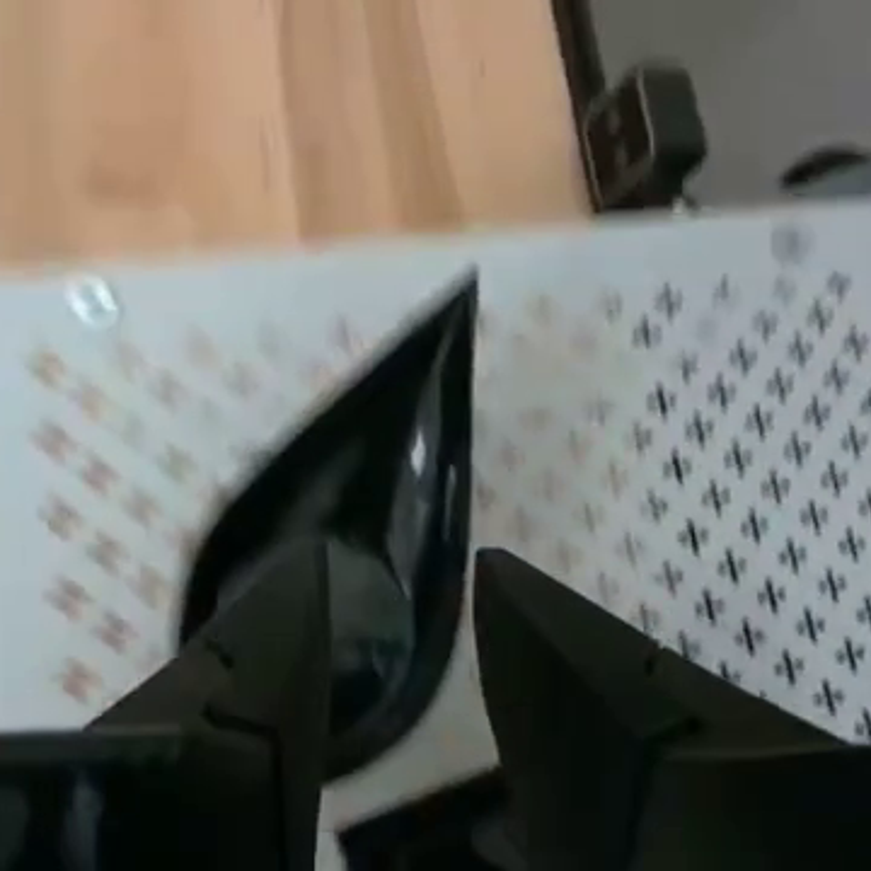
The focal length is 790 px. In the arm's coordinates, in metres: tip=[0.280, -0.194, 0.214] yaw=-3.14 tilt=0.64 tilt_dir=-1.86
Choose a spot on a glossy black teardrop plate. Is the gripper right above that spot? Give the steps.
Glossy black teardrop plate: pixel (364, 485)
Going straight down, the gripper lands at: (361, 595)
Error right in the image ≈ 0.000 m
Error up in the image ≈ 0.020 m
Image right, in the arm's axes = (cos(yaw), sin(yaw)) = (cos(-3.14), sin(-3.14)) = (-1.000, -0.002)
Image up, in the arm's axes = (-sin(yaw), cos(yaw)) = (0.002, -1.000)
Move = error right × image right + error up × image up = 0.000 × (-1.000, -0.002) + 0.020 × (0.002, -1.000) = (0.000, -0.020) m
Goal = tip + move = (0.280, -0.194) + (0.000, -0.020) = (0.280, -0.214) m
Distance to move = √(0.000² + (-0.020)²) = 0.02000 m
Lined up (within 0.02 m)? 0.02000 ≥ 0.02, so no
